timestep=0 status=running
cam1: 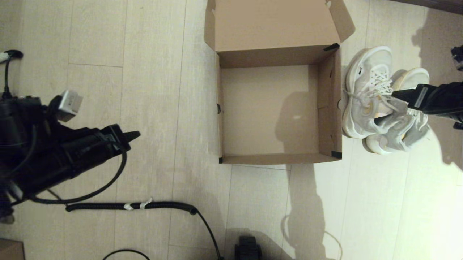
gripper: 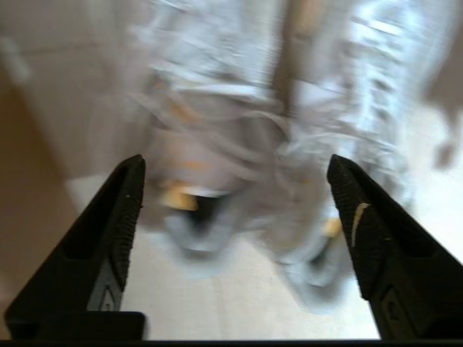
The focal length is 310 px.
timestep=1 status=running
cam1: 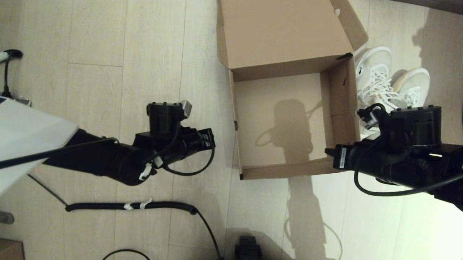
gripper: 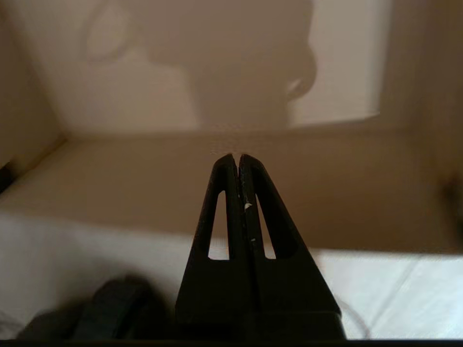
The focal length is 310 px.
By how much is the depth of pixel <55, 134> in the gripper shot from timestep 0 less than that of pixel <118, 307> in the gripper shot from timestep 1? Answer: 6.1 inches.
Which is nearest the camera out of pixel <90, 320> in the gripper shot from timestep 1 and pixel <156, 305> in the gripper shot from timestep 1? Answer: Pixel <90, 320> in the gripper shot from timestep 1.
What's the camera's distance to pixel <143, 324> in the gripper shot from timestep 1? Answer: 17.6 inches.
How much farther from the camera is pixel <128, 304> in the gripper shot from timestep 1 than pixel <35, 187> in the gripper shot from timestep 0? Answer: 6.0 inches.
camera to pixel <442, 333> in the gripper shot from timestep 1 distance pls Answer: 16.2 inches.
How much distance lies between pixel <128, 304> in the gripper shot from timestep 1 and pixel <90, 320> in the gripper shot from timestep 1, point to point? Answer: 2.1 inches.
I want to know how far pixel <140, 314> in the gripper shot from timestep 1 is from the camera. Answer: 17.6 inches.
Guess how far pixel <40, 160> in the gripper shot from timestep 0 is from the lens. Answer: 10.8 inches.
